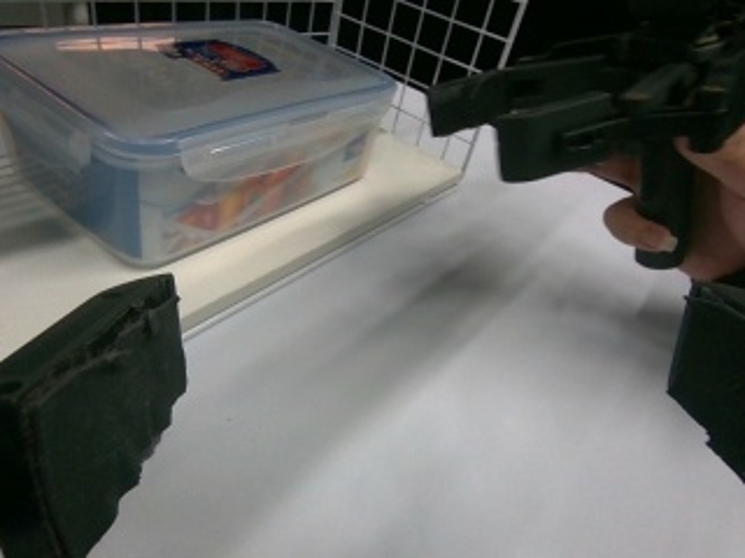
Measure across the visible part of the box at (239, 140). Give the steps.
Physical span ≈ 19.5 cm
Opposite edges: (11, 151), (374, 135)
Span in the image = √((374 - 11)² + (151 - 135)²) = 363 px
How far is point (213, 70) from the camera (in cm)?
25.7
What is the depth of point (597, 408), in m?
0.255
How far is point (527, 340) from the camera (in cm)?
28.4
